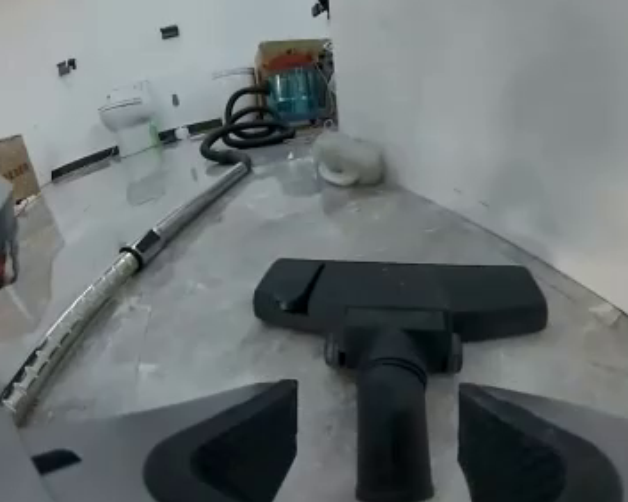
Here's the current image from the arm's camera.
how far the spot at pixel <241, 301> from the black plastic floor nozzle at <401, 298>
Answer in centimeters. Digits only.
16.9
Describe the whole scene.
A room with white walls and a dusty grey floor appears to be under renovation. A black vacuum floor head lies between the gripper's jaws, with a shiny metal tube and a coiled dark hose on the floor to the left. A toilet, a teal container and cardboard boxes are in the background.
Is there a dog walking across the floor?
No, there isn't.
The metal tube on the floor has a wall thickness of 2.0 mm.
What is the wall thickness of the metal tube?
2.0 mm
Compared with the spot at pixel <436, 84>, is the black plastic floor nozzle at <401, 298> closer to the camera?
Yes
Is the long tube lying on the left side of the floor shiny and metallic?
Yes, the tube on the left is shiny and metallic.
